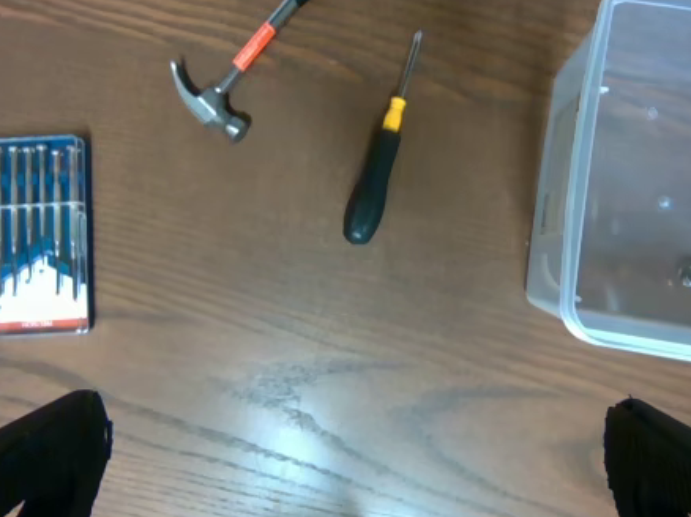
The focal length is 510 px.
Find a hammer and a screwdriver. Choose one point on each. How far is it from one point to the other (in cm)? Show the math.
Hammer: at (205, 101), depth ≈ 34.3 cm
Screwdriver: at (363, 216), depth ≈ 33.3 cm
Gap in the image plane ≈ 13.1 cm
Depth gap = 34.3 − 33.3 = 1.0 cm
Distance = √(gap in the image plane² + depth gap²) = √(13.1² + 1.0²) = 13.1 cm
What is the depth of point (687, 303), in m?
0.34
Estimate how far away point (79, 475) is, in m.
0.09
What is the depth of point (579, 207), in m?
0.24
